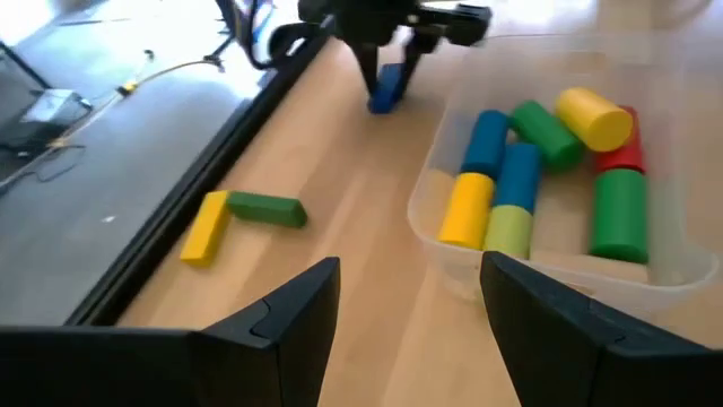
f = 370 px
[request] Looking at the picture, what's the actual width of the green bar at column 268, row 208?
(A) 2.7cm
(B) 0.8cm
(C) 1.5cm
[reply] A
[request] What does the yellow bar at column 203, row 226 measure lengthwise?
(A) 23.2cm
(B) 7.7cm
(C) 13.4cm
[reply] B
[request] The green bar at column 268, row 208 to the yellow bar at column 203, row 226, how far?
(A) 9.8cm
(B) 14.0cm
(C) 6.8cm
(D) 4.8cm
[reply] C
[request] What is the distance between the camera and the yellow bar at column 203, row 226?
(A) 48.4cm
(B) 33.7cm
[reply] B
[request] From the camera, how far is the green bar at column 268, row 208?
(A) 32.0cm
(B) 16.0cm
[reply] A
